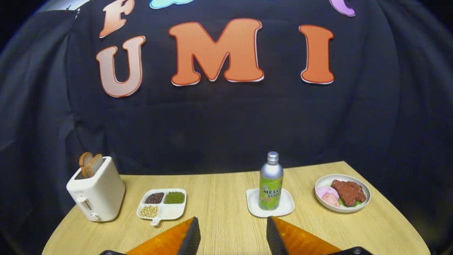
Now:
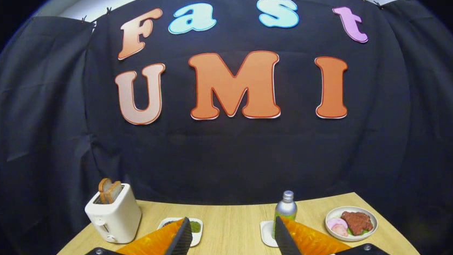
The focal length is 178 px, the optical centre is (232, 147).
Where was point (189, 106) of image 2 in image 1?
[170, 73]
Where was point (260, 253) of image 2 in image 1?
[247, 224]
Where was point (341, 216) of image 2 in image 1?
[332, 185]
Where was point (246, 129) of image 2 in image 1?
[229, 94]
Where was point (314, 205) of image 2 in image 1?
[302, 173]
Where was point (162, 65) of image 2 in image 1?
[143, 37]
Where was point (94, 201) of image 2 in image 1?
[76, 177]
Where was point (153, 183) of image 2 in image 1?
[136, 156]
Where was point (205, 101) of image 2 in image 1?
[185, 67]
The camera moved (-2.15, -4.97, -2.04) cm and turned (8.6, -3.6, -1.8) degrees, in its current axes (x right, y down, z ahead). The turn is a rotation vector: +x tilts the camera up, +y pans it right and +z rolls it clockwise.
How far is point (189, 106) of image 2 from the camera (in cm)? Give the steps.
Match in image 1: (170, 73)
Lens distortion: too large to triangulate
Depth ≈ 71.3 cm
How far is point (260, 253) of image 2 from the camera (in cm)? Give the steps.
Match in image 1: (247, 224)
Lens distortion: too large to triangulate
Depth ≈ 41.8 cm
